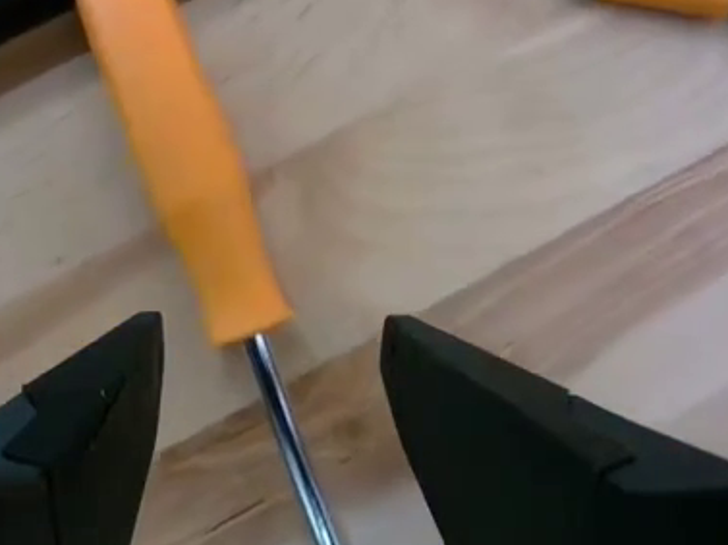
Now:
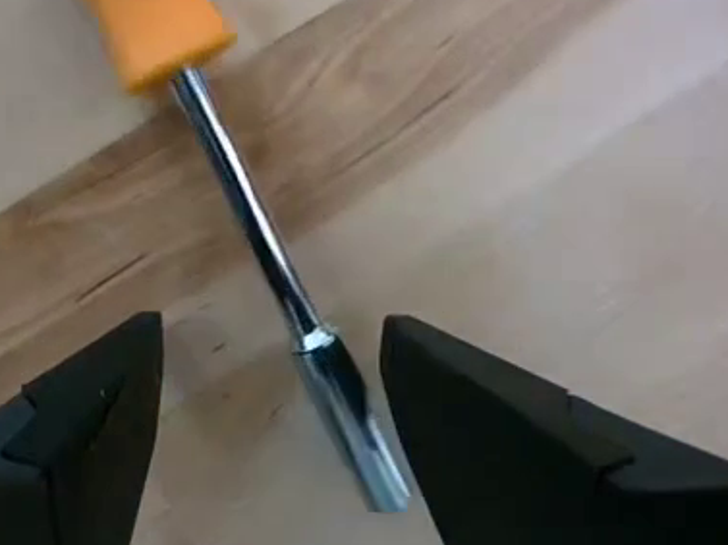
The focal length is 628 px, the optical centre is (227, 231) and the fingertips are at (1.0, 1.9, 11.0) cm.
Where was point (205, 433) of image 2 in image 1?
out of view
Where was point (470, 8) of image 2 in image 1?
[530, 317]
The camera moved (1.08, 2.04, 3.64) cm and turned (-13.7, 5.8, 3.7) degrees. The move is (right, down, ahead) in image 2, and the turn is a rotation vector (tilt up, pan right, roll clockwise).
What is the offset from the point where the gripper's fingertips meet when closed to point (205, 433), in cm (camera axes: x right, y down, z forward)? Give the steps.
In image 1: out of view, so can't triangulate
Estimated depth ≈ 11.5 cm
Right of the camera = (x - centre x) * depth / focal length = (205 - 227) * 11.5 / 628 = -0.4 cm
Down from the camera = (y - centre y) * depth / focal length = (433 - 231) * 11.5 / 628 = 3.7 cm
From the fingertips = (right, down, depth) - fingertips = (-0.4, 3.7, 11.5) - (1.0, 1.9, 11.0) = (-1.4, 1.8, 0.5) cm
If I closed now, would that point be between the fingertips? no
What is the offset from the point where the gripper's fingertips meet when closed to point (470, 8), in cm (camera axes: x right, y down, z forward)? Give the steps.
In image 1: (530, 317)
Lens distortion: small
With the camera's turn undone = (530, 317) rotated by (13.7, -5.8, -3.7) degrees = (455, 149)
Disparity in y = 149 - 8 = 141 px
Pixels from centre = 149 - 231 = -82 px
Depth = (focal length * move down - pixels from centre * move ahead) / disparity = (628 * 2.04 - (-82) * 3.64) / 141 = (1281.12 - (-298.48)) / 141 = 1579.6 / 141 = 11.2 cm
Right of the camera = (x - centre x) * depth / focal length = (470 - 227) * 11.2 / 628 = 4.3 cm
Down from the camera = (y - centre y) * depth / focal length = (8 - 231) * 11.2 / 628 = -4.0 cm
From the fingertips = (right, down, depth) - fingertips = (4.3, -4.0, 11.2) - (1.0, 1.9, 11.0) = (3.3, -5.9, 0.2) cm
If I closed now, would that point be between the fingertips? no
